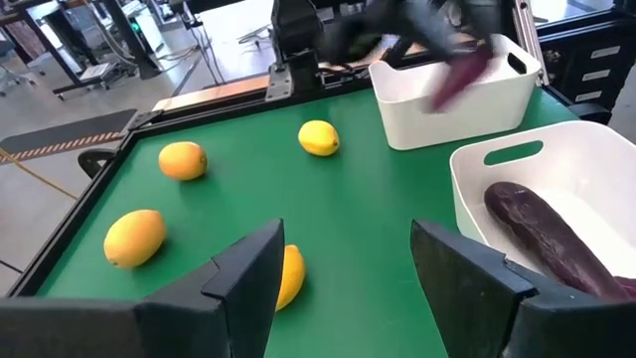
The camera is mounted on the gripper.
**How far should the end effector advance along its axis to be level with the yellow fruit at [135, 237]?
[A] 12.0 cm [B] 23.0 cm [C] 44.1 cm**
B

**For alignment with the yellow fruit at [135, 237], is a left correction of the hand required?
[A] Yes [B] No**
A

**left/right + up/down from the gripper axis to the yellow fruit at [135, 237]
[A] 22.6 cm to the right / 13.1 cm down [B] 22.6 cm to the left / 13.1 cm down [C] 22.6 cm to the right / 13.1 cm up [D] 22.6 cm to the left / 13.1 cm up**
B

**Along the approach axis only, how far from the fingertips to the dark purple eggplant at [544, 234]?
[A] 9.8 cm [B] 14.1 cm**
B

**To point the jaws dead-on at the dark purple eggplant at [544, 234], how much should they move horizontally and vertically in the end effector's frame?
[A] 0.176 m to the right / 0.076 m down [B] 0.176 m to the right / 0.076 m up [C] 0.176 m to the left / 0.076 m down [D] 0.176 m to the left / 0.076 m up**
A

